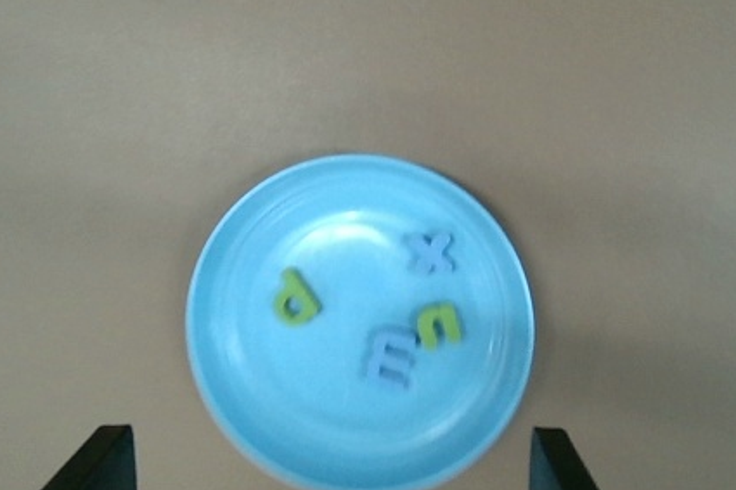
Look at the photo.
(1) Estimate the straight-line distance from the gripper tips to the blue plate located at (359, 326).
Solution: 0.240 m
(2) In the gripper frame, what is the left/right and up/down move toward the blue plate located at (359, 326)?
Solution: right by 0.001 m, down by 0.028 m
